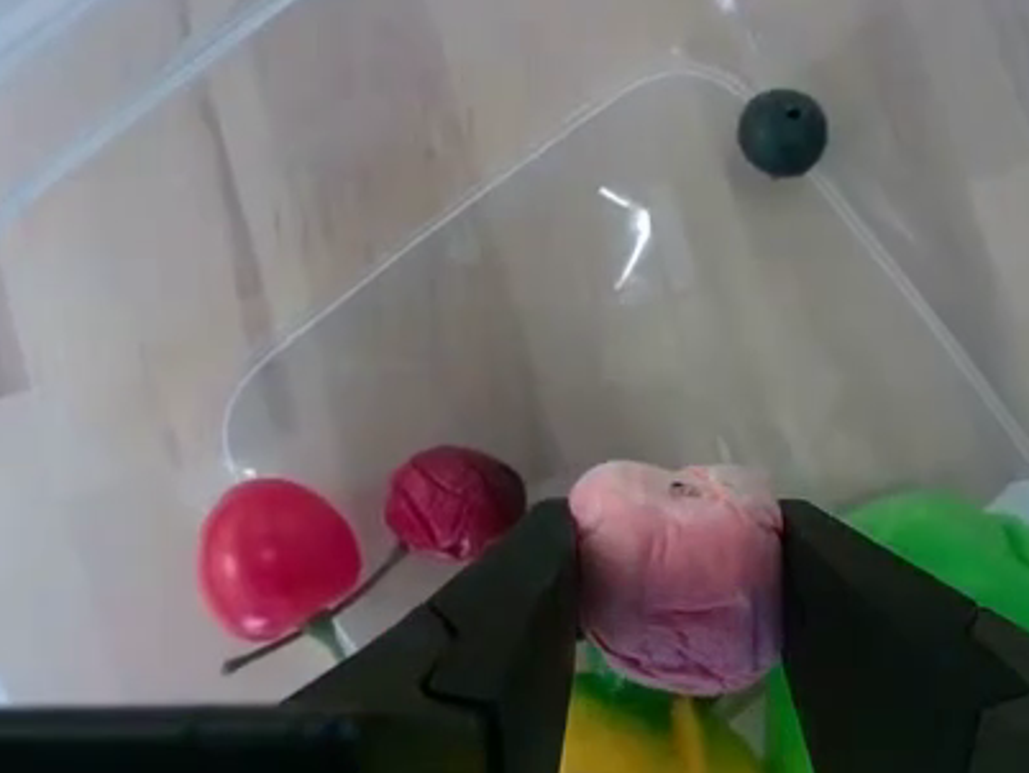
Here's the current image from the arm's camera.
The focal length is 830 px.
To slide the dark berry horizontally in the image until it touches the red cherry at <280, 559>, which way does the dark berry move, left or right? left
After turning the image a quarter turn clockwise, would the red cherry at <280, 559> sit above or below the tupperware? below
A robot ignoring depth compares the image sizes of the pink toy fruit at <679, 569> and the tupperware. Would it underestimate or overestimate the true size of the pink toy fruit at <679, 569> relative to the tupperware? overestimate
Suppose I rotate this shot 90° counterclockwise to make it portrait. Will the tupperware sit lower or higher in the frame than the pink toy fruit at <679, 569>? lower
